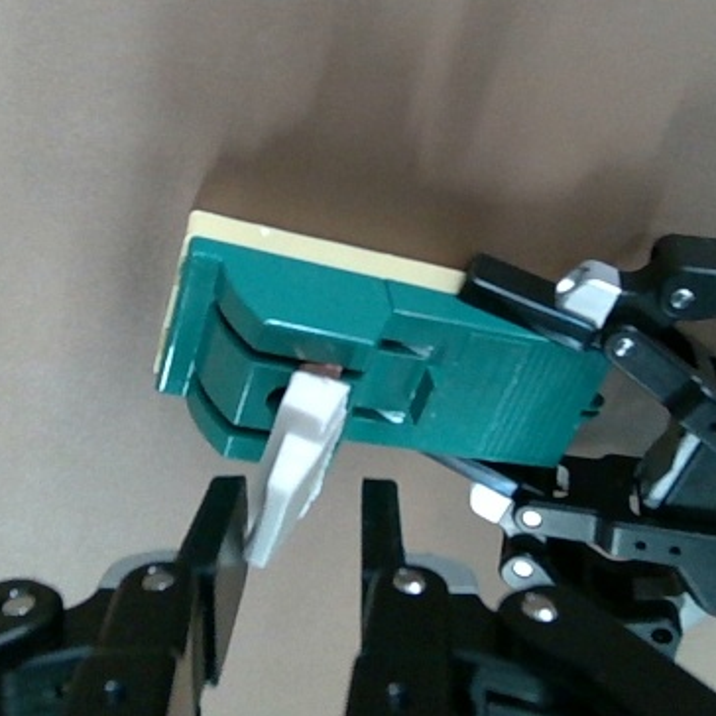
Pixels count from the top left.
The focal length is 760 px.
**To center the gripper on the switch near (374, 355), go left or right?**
Right for the switch near (374, 355).

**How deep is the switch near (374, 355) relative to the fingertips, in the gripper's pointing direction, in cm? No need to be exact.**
Around 3 centimeters to go.

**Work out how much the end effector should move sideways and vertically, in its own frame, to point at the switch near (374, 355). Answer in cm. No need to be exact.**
It's 1 centimeter to the right and 3 centimeters up.

